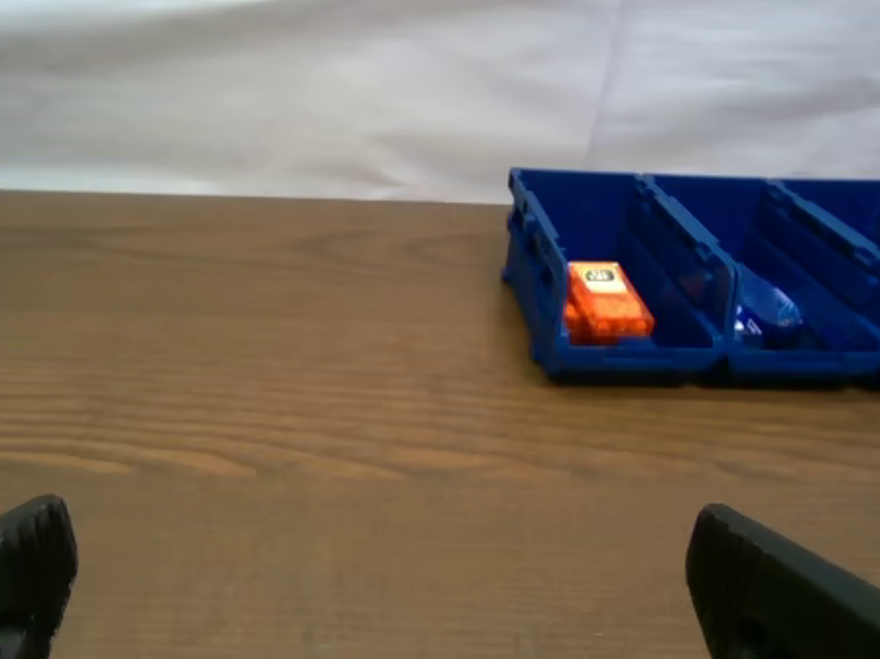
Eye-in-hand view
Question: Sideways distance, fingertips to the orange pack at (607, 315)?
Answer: About 12.4 centimeters right, I think.

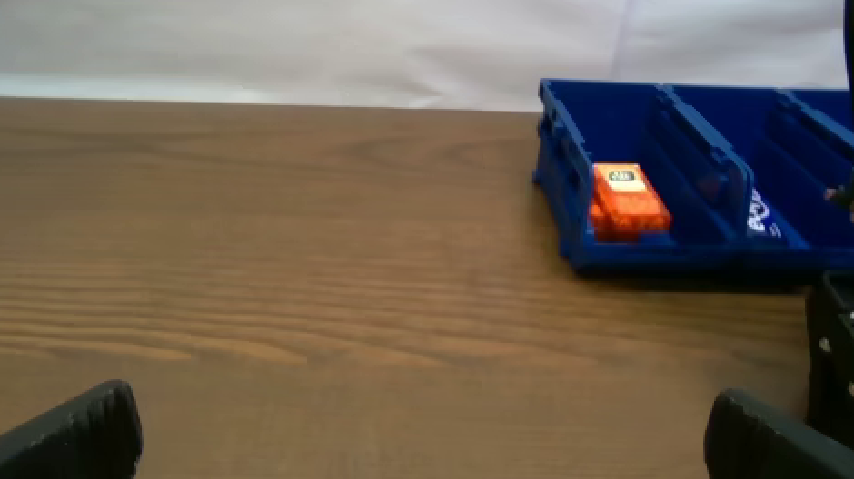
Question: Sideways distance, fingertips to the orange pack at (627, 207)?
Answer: About 12.3 centimeters right, I think.

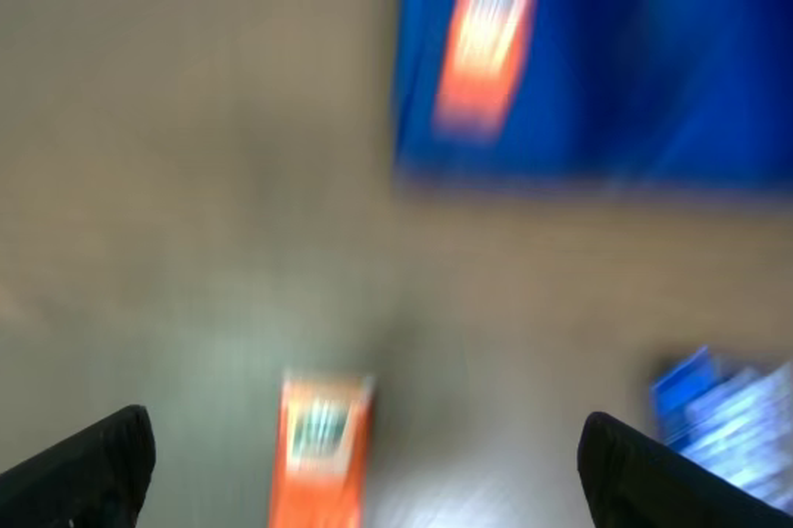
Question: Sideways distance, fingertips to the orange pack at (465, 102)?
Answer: About 4.5 centimeters right, I think.

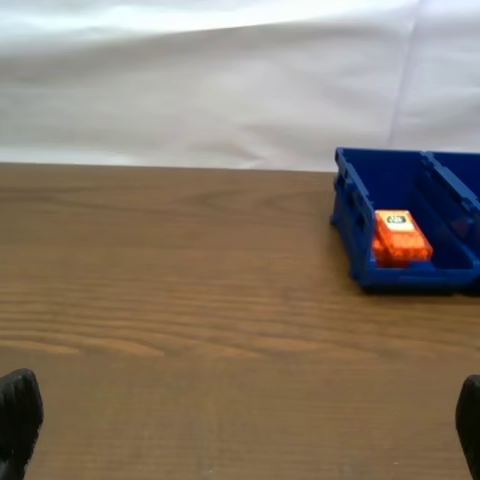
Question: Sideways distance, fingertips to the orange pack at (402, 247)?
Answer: About 12.4 centimeters right, I think.

